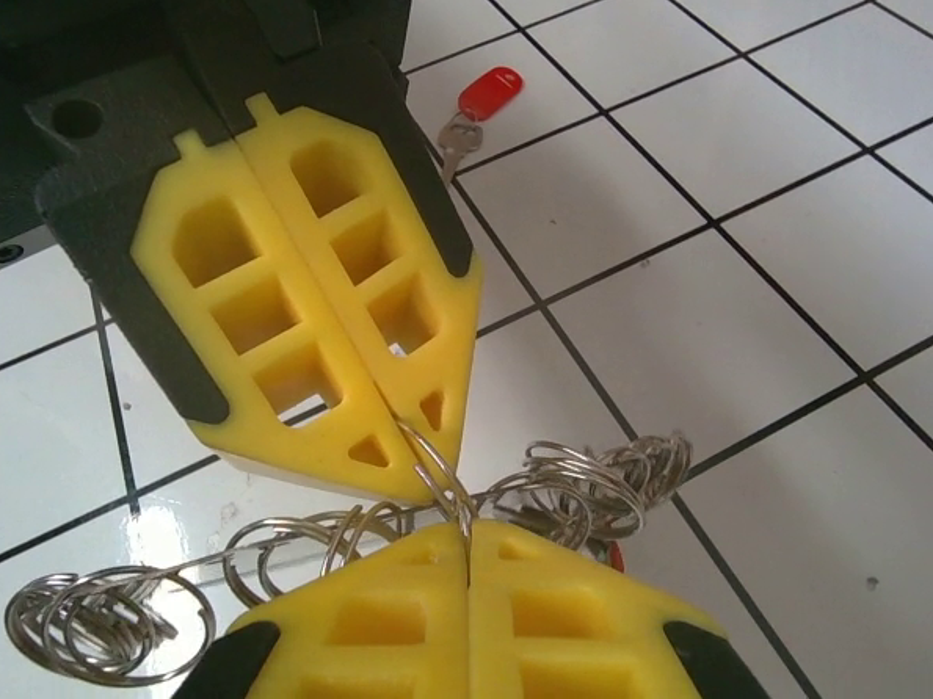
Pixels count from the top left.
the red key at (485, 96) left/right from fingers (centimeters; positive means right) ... 1.4
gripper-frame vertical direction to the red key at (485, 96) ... up
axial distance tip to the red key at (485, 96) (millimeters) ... 328
